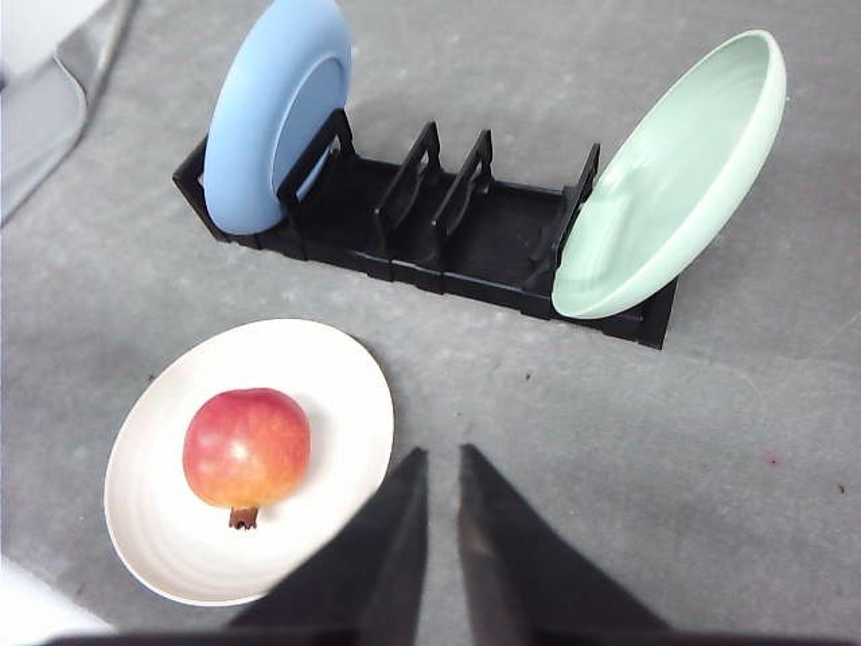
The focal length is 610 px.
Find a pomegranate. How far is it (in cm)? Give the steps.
Pixel: (248, 448)
Edge pixels: (202, 405), (291, 493)
Apparent size = √((291 - 202)² + (493 - 405)²) = 125 px
Actual size ≈ 7.7 cm
Distance from the camera = focal length × actual size / apparent size = 610 × 7.7 / 125 = 37.6 cm
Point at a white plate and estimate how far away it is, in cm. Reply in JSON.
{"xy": [324, 384], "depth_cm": 45.6}
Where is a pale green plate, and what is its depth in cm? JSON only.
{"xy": [673, 174], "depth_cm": 43.3}
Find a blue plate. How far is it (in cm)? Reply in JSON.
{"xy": [276, 109], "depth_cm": 41.3}
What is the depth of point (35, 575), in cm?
41.3
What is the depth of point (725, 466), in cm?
37.8
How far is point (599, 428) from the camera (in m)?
0.404
